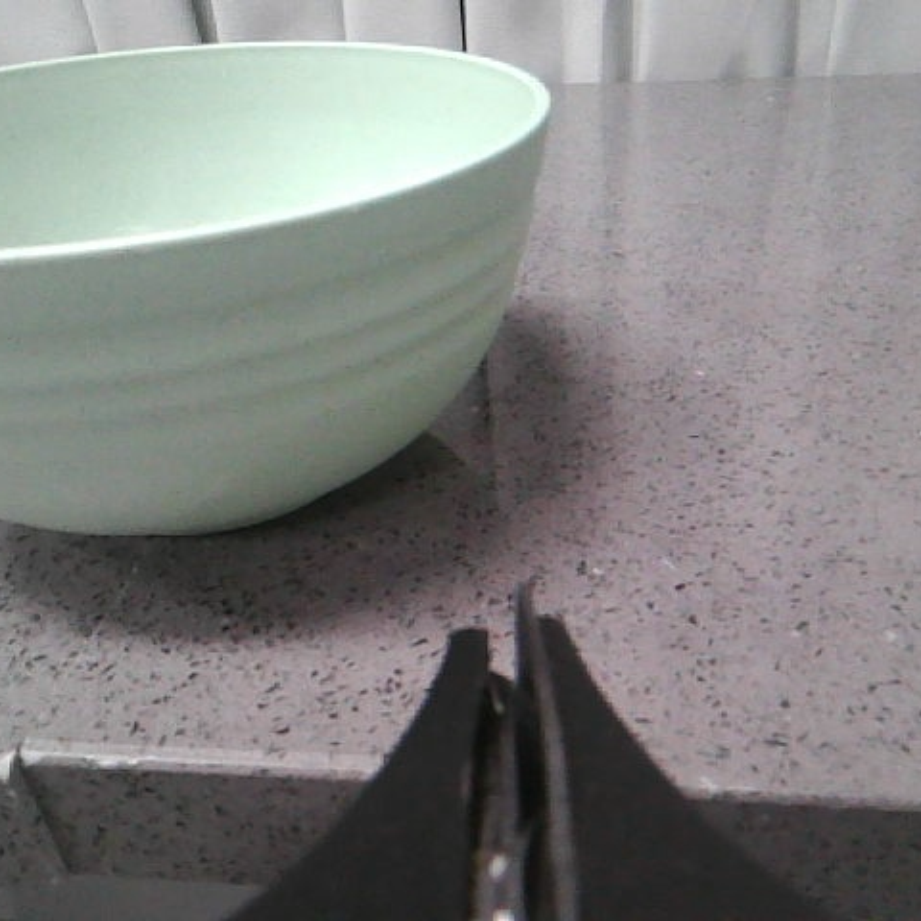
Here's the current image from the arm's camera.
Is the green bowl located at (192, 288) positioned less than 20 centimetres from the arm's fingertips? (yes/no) yes
